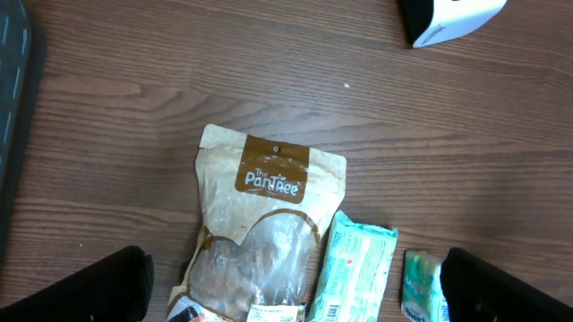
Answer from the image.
The depth of pixel x=286, y=99 is 31.8 centimeters.
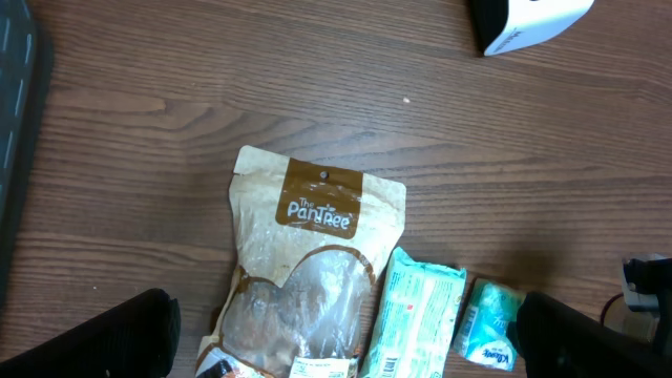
The depth of pixel x=164, y=266 is 29.2 centimeters.
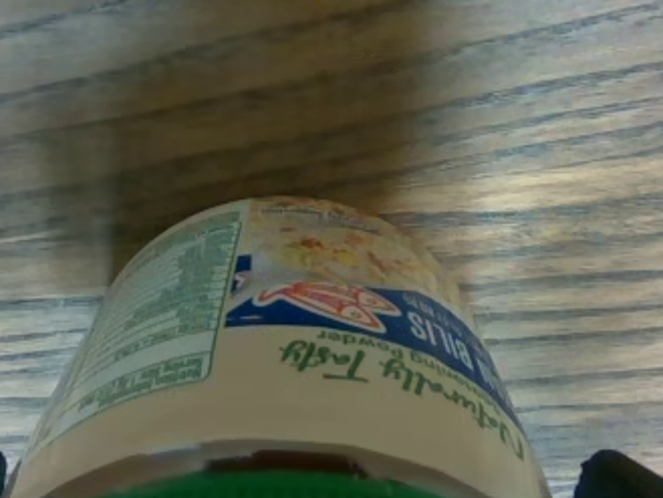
The depth of pixel x=446, y=25 is 9.7 centimeters.
